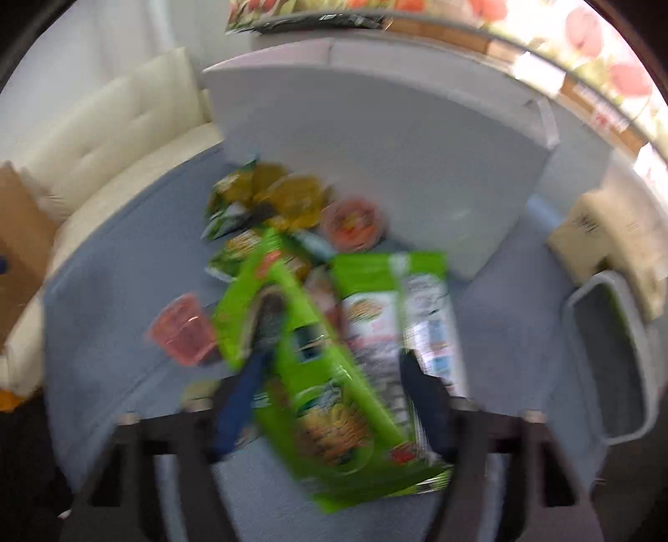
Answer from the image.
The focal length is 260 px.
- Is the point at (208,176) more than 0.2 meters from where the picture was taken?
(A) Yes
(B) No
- (A) Yes
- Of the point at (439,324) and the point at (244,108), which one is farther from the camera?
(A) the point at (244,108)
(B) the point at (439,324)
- (A) the point at (244,108)
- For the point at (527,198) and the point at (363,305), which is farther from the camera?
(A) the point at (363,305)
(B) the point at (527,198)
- (A) the point at (363,305)
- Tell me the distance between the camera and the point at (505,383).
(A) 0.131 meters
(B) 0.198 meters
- (A) 0.131 meters
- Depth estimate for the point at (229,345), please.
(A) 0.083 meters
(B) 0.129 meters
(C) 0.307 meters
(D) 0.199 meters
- (B) 0.129 meters
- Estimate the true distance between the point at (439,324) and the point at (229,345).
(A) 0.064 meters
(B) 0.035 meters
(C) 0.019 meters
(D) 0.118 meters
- (D) 0.118 meters
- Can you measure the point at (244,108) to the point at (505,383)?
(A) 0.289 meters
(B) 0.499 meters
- (A) 0.289 meters
